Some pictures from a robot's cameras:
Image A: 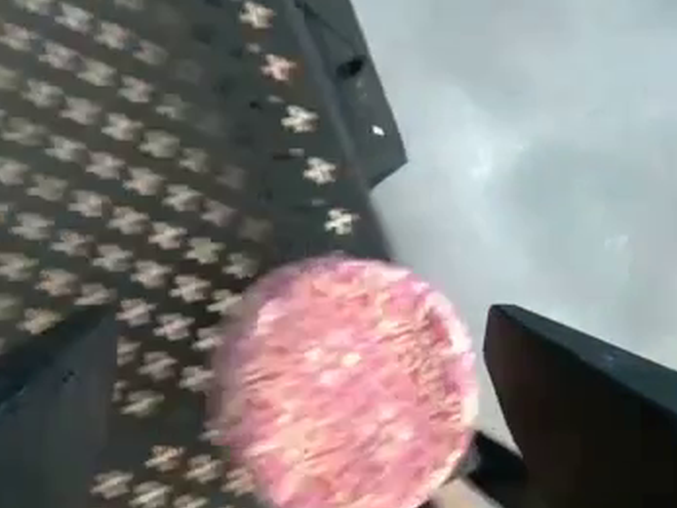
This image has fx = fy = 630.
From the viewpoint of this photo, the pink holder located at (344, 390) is 0.15 m away.
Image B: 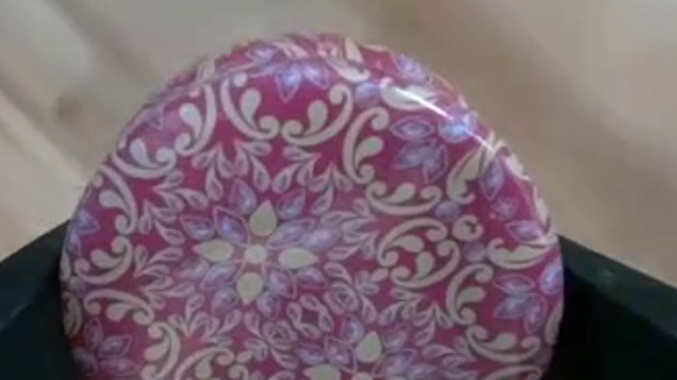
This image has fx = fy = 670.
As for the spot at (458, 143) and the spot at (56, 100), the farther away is the spot at (56, 100).
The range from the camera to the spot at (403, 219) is 0.08 m.
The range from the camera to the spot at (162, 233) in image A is 0.17 m.
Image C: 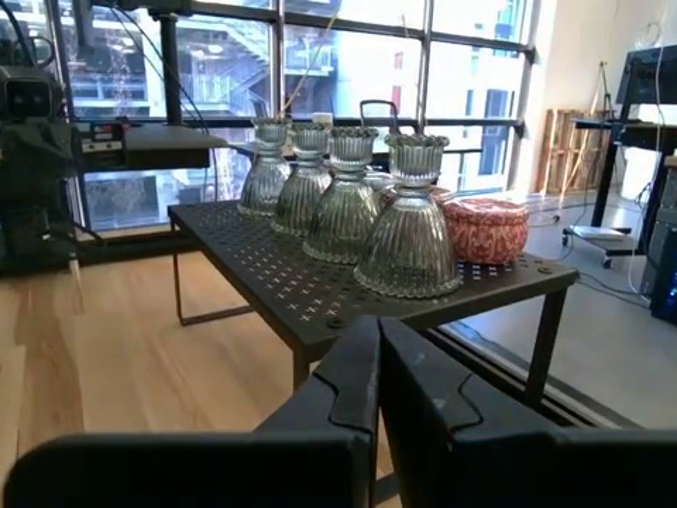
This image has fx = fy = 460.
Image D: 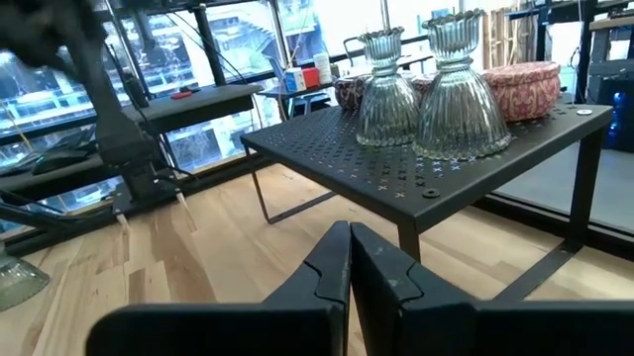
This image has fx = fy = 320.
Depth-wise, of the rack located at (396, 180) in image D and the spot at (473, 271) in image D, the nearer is the rack located at (396, 180) in image D.
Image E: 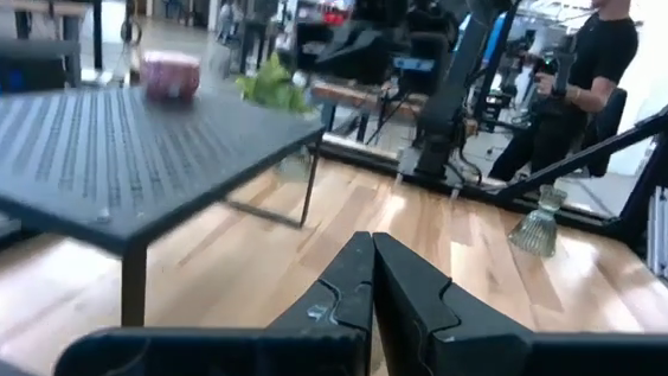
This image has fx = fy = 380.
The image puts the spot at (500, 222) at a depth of 0.66 m.
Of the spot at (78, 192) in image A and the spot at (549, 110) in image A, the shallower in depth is the spot at (78, 192) in image A.
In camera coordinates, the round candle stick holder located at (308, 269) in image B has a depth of 0.08 m.
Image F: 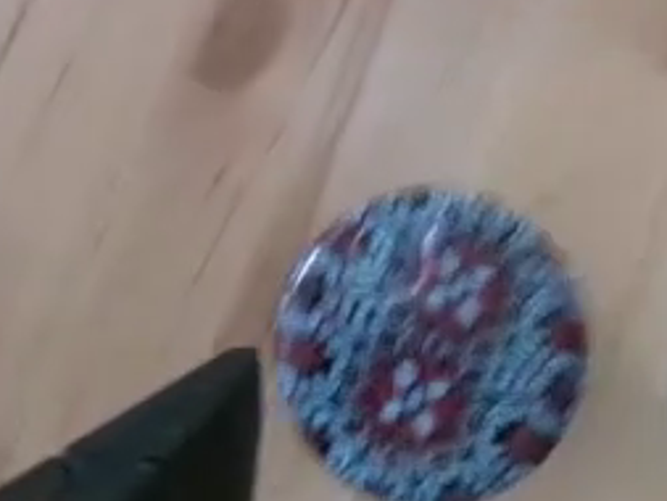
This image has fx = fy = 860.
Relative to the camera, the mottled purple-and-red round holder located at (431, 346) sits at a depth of 0.16 m.
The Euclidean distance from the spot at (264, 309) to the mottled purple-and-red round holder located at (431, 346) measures 0.05 m.
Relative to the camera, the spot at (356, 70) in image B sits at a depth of 0.07 m.
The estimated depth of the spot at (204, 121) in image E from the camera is 0.37 m.
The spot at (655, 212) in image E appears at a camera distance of 0.63 m.
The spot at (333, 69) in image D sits 2.64 m from the camera.
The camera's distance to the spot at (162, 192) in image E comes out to 0.22 m.
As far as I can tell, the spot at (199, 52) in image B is 0.28 m from the camera.
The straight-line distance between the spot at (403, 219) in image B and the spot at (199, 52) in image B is 0.22 m.
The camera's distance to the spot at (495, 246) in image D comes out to 0.33 m.
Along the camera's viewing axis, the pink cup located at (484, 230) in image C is 0.31 m out.
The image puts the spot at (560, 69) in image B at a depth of 0.28 m.
